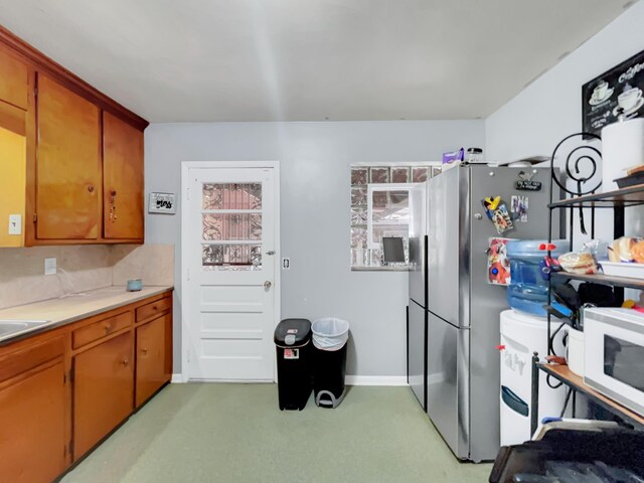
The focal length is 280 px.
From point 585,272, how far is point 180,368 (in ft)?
10.3

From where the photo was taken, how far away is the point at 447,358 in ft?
6.24

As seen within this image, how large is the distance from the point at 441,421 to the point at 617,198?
168 centimetres

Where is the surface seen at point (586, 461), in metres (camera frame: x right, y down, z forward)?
(0.76, 0.64, 0.82)

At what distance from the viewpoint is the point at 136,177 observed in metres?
2.66

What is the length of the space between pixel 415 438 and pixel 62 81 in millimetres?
3466

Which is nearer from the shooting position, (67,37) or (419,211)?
(67,37)

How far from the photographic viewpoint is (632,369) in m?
0.97

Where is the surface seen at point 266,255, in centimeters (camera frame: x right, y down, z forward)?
(-54, 13, 272)

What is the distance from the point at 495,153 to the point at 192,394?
347cm

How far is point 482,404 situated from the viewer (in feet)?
5.73

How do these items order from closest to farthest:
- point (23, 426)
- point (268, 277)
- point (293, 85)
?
point (23, 426)
point (293, 85)
point (268, 277)

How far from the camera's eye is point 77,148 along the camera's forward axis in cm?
206

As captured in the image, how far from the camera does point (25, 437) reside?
1447 mm

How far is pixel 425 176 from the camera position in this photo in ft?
8.93

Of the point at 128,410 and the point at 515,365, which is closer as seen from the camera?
the point at 515,365

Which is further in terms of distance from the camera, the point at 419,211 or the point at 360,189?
the point at 360,189

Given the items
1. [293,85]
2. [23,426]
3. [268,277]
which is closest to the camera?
[23,426]

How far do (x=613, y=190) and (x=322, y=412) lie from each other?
2.27 meters

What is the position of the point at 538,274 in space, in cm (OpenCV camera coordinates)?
(118, 18, 153)

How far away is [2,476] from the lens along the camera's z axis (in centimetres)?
135

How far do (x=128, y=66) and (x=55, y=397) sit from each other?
2064 mm

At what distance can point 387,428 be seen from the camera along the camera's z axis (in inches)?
82.7
